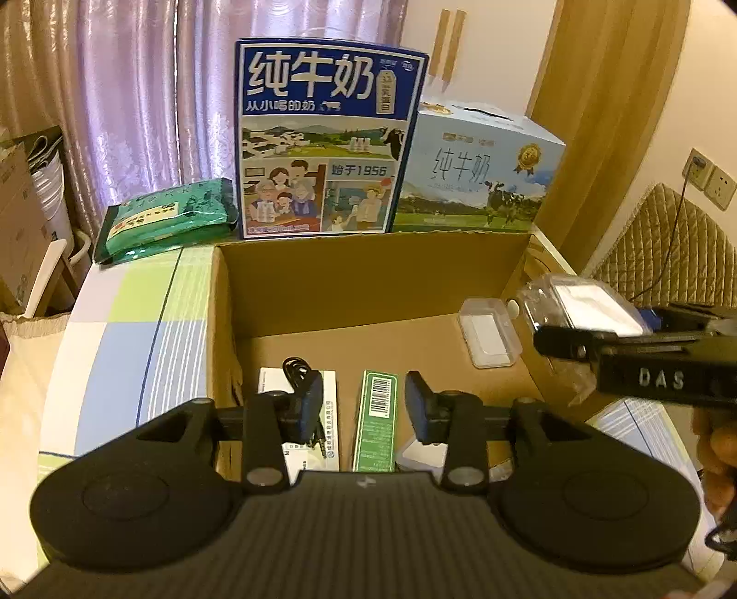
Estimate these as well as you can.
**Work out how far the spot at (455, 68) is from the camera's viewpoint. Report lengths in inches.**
Close to 29.9 in.

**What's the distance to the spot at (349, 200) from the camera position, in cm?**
The depth is 46.7 cm.

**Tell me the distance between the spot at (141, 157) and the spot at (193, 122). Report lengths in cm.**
28.1 cm

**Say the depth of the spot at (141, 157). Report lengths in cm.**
Depth: 110.6 cm.

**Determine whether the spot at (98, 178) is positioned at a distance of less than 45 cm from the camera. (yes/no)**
No.

